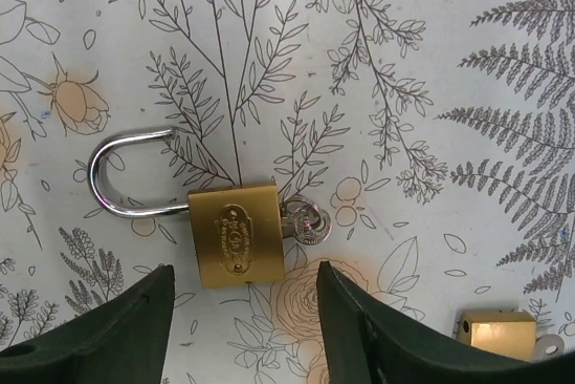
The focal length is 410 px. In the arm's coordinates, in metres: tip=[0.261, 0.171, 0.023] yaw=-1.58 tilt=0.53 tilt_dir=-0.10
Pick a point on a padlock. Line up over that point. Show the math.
Padlock: pixel (241, 222)
Going straight down, the gripper lands at: (245, 273)
Offset right in the picture ≈ -0.001 m
Offset up in the picture ≈ 0.019 m
Picture right, in the arm's axes = (cos(yaw), sin(yaw)) = (cos(-1.58), sin(-1.58)) = (-0.009, -1.000)
Picture up, in the arm's axes = (-sin(yaw), cos(yaw)) = (1.000, -0.009)
Move = offset right · picture right + offset up · picture up = -0.001 · (-0.009, -1.000) + 0.019 · (1.000, -0.009) = (0.019, 0.001) m
New position = tip + move = (0.261, 0.171) + (0.019, 0.001) = (0.280, 0.172) m
Length of the move = √(0.019² + 0.001²) = 0.019 m
Lined up already (within 0.02 m)? 0.019 < 0.02, so yes
